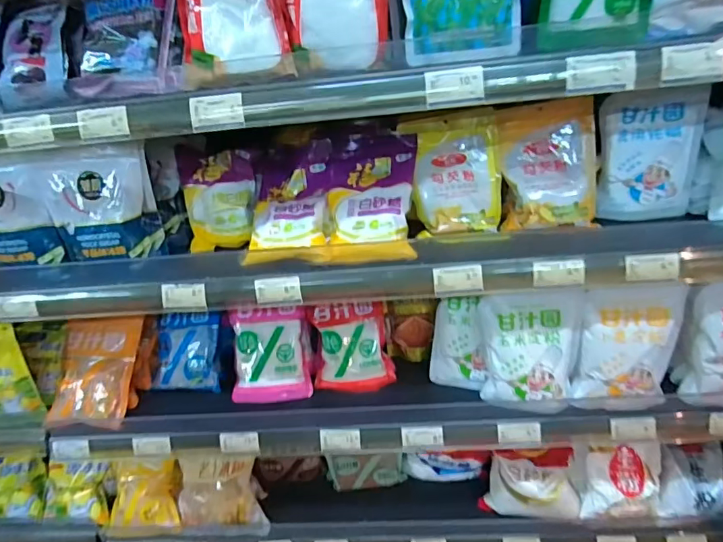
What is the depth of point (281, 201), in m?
0.713
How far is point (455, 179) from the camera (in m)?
0.696
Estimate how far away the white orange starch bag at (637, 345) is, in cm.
70.9
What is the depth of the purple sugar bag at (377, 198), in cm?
72.6
